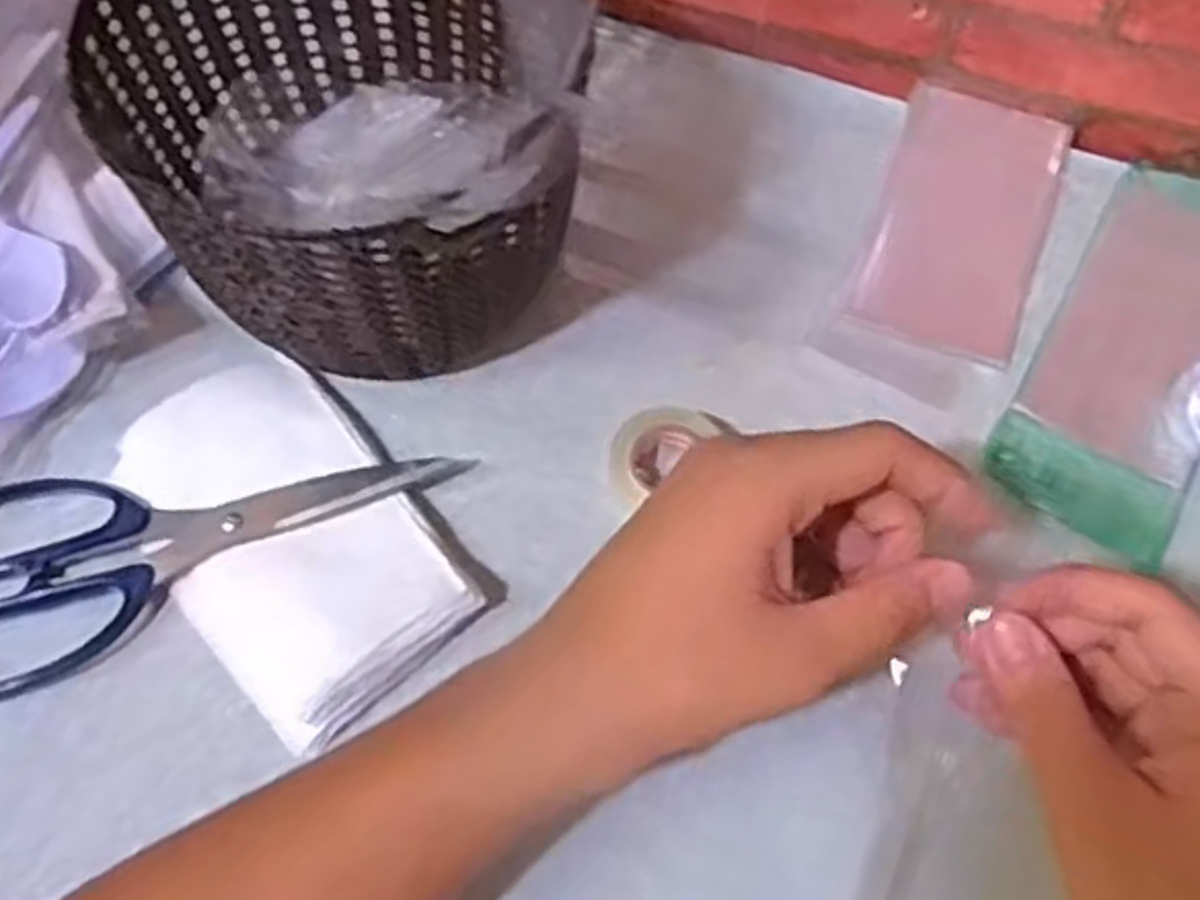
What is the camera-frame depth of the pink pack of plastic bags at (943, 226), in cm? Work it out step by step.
Edges: (1011, 106), (897, 390)
True size across the line of sight ≈ 12.5 cm
Size in pixels = √((1011 - 897)² + (390 - 106)²) = 306 px
Focal length ≈ 1180 px
Distance from the camera = focal length · true size / size in pixels = 1180 · 12.5 / 306 = 48.2 cm
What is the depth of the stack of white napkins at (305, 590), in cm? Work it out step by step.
Edges: (175, 392), (402, 683)
True size across the line of sight ≈ 12.9 cm
Size in pixels = √((402 - 175)² + (683 - 392)²) = 369 px
Distance from the camera = focal length · true size / size in pixels = 1180 · 12.9 / 369 = 41.3 cm
